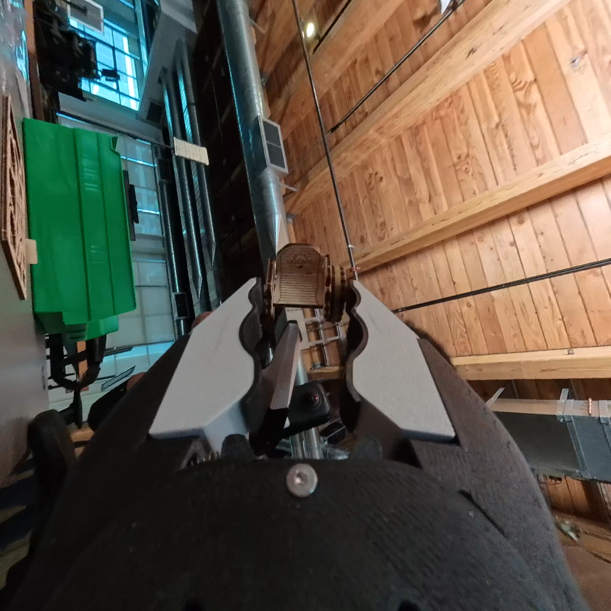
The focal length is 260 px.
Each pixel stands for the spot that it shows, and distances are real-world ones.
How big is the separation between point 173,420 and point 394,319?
8.1cm

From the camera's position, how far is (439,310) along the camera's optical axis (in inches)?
101.62

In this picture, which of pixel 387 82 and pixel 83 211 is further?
pixel 387 82

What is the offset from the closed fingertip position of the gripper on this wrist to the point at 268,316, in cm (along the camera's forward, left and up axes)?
(-0.1, 2.2, -2.1)

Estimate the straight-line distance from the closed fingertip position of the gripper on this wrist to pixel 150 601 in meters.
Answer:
0.13

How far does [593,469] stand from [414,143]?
287.8 centimetres

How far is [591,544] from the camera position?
165.2 centimetres

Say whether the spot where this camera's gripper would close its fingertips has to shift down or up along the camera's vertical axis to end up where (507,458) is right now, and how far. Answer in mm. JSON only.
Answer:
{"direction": "down", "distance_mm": 49}

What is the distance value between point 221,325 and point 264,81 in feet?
19.04

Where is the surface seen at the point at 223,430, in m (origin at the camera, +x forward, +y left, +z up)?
(0.065, 0.021, -0.032)

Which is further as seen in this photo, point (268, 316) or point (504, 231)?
point (504, 231)

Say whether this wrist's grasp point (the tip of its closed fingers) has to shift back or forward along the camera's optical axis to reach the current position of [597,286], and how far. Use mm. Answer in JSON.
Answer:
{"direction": "forward", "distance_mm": 1623}

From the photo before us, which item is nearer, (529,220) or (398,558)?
(398,558)

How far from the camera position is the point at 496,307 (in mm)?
2219

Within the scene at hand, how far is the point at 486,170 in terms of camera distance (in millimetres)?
2216

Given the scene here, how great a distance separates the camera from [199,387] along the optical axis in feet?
0.24

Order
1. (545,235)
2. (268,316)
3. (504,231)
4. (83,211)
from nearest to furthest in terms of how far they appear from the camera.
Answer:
(268,316) < (83,211) < (545,235) < (504,231)

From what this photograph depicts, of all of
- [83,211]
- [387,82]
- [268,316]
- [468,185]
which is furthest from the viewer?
[387,82]

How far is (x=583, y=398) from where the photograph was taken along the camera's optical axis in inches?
72.78

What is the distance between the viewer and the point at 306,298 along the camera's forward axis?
138 mm

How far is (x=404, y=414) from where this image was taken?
67 mm

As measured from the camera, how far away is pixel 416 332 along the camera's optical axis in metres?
2.77

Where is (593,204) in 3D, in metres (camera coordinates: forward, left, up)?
(1.768, -1.987, 0.699)

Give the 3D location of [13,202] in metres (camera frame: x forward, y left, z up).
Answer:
(0.224, 0.255, 0.090)

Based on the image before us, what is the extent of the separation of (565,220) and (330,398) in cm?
295.5

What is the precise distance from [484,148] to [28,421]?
3044 millimetres

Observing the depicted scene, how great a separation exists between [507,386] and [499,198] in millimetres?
1503
